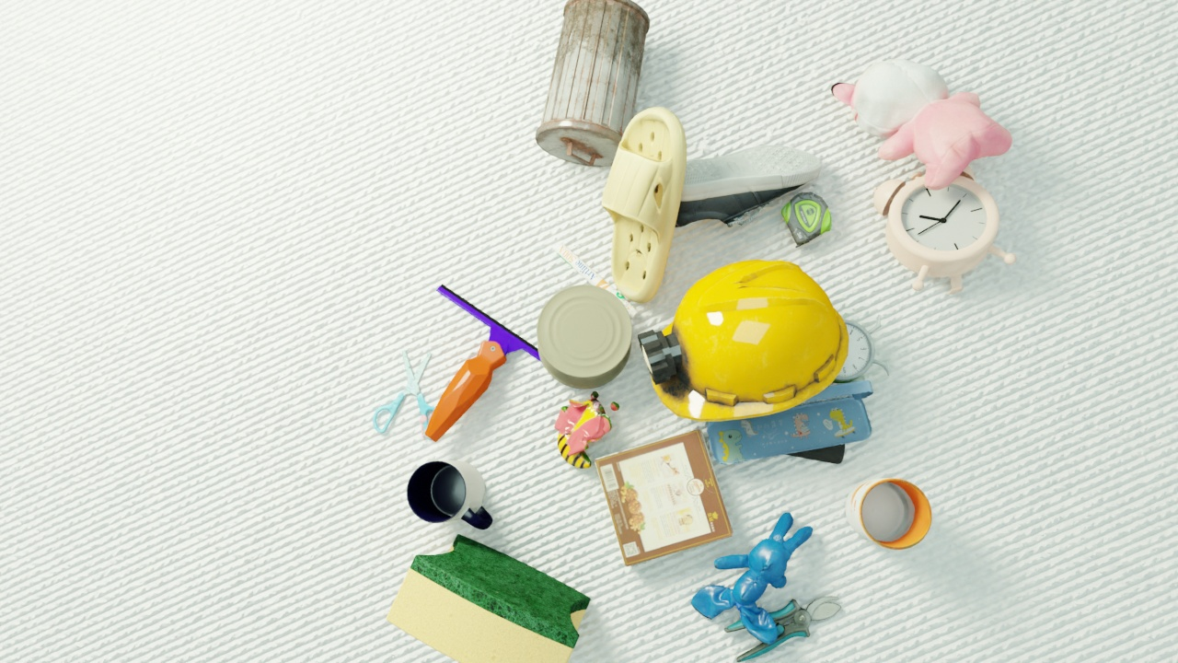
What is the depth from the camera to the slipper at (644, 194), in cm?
108.0
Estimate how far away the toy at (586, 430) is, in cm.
112.0
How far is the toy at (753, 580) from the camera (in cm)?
105.6
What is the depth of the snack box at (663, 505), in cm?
109.7
